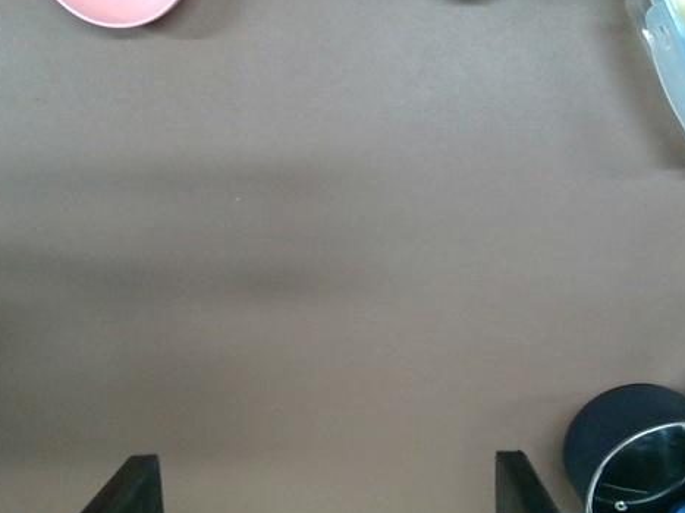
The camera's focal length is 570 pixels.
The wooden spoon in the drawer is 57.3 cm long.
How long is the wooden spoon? 57.3 cm
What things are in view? A pink round dish, part of a clear bluish plastic item, a dark pot with a glass lid, and two black gripper fingers on a greyish-brown surface.
depth of the point at (87, 370) 62.3 centimeters.
Please tell me the depth of the point at (673, 487) as seen from the camera. 60.5 centimeters.
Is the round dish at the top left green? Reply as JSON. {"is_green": false, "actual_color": "pink"}
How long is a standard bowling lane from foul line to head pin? 60 feet (about 18.3 m)
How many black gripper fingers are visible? Two
